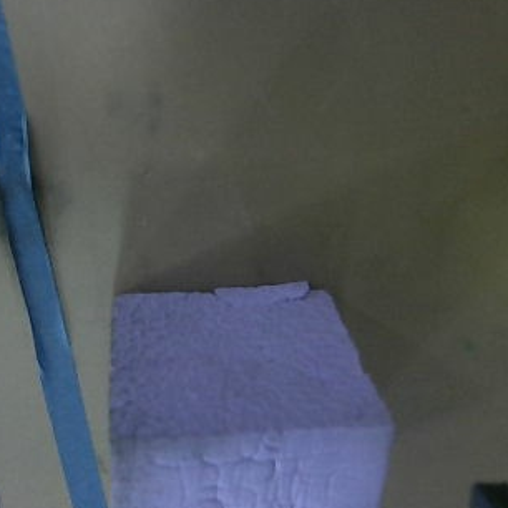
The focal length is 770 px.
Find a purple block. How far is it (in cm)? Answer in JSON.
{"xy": [239, 467], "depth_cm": 15.3}
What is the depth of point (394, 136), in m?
0.190
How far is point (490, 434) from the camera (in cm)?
22.9
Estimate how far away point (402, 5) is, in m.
0.177
